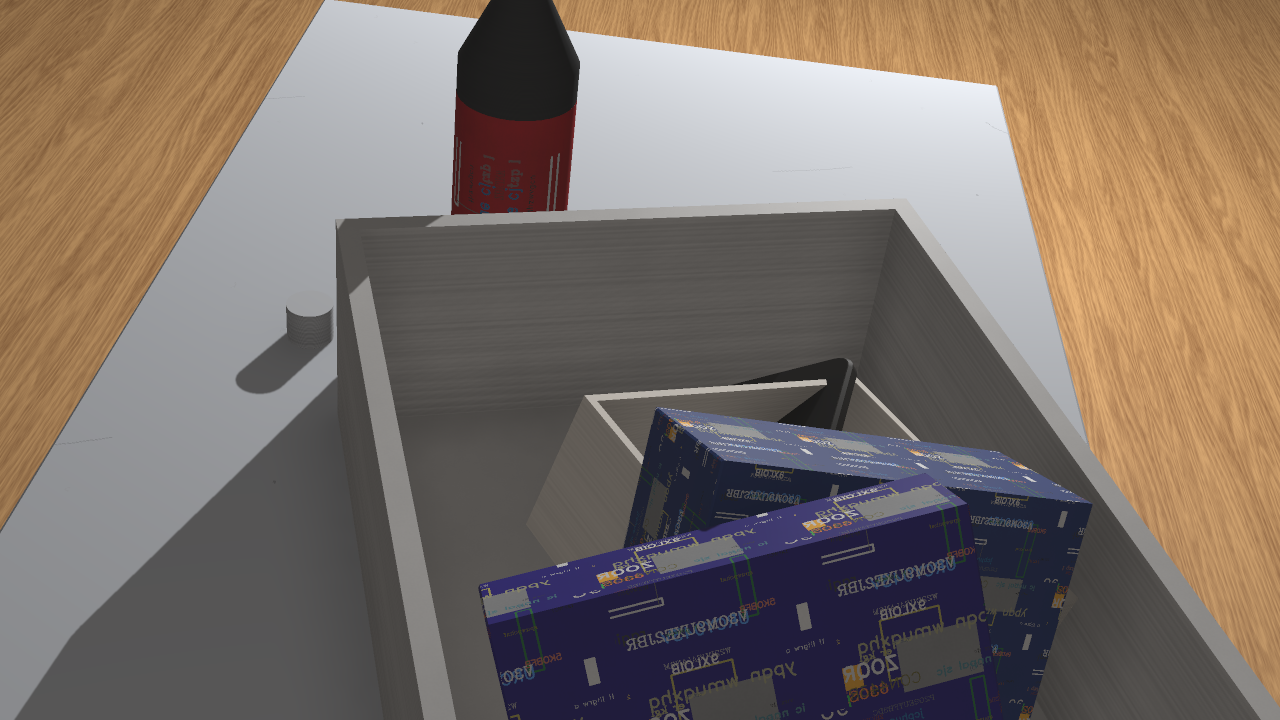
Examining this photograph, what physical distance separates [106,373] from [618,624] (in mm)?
445

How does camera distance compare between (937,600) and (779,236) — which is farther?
(779,236)

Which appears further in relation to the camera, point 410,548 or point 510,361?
point 510,361

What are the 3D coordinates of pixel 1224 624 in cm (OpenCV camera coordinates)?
(63.8, 28.9, 170.7)

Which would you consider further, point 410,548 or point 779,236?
point 779,236

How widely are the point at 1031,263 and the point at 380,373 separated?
52.5cm

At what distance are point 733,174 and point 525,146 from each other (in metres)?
0.26

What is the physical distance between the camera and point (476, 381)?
82.4 cm

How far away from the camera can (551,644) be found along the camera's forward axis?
493mm

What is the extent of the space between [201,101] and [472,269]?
178.6cm

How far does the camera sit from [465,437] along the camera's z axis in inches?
32.21

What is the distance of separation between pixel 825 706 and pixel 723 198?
0.59 metres

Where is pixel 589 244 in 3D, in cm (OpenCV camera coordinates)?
(-2.5, -5.8, 79.0)

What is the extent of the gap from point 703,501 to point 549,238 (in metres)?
0.26

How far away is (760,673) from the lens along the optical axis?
0.51 m

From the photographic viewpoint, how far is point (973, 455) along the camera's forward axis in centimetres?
65.4

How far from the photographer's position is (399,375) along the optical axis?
809 millimetres

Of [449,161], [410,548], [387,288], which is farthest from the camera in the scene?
[449,161]

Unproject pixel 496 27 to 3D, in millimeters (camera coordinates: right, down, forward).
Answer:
(-77, -178, 837)

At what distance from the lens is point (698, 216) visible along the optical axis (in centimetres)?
79.6

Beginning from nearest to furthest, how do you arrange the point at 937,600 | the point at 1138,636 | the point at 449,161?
1. the point at 937,600
2. the point at 1138,636
3. the point at 449,161

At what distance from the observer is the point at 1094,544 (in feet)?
2.14

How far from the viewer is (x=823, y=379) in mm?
734
